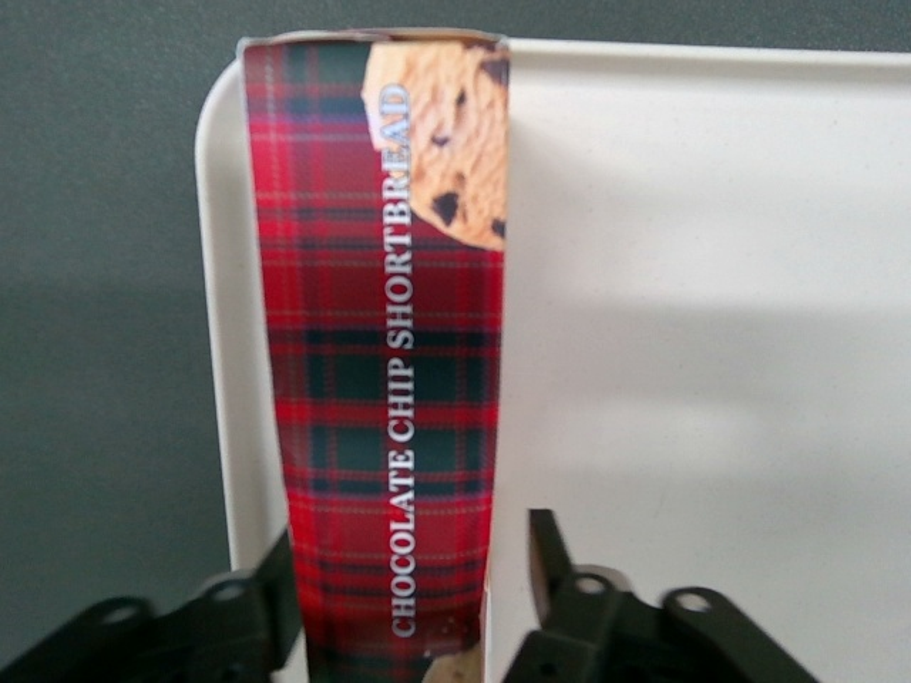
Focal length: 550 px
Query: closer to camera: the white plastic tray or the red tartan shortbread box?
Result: the red tartan shortbread box
